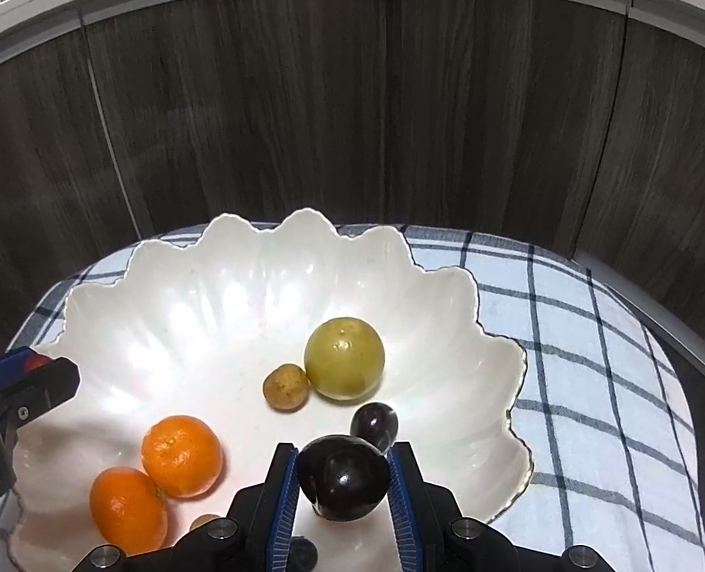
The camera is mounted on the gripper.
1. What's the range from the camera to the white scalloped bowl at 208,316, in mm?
about 273 millimeters
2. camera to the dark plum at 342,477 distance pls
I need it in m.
about 0.095 meters
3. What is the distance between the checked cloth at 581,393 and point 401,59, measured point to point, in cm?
about 54.8 centimeters
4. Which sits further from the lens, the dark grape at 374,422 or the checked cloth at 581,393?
the checked cloth
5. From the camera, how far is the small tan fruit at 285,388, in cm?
about 21.2 centimeters
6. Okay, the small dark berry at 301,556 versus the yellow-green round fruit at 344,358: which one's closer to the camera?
the small dark berry
